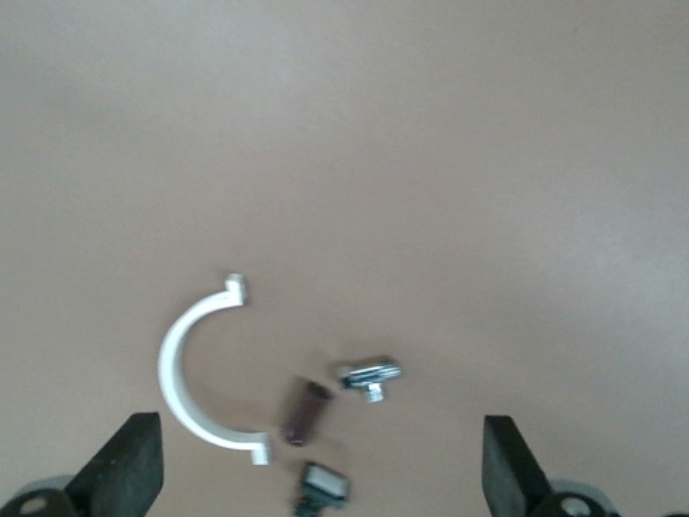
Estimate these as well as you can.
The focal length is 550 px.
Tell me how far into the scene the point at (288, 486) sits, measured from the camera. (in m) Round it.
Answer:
0.60 metres.
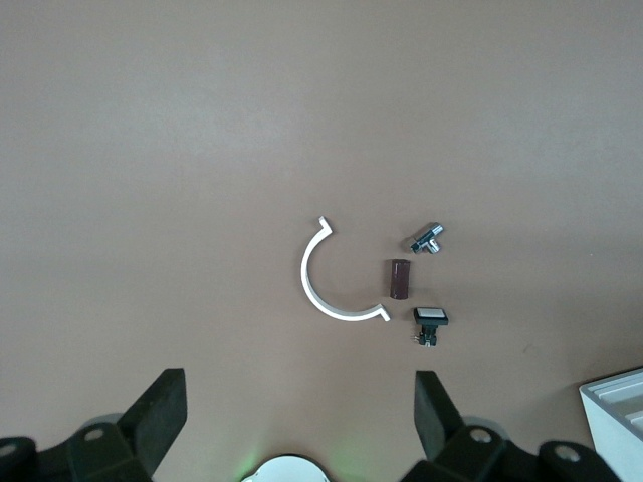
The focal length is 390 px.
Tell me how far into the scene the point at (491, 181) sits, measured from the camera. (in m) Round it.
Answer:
0.61 metres.
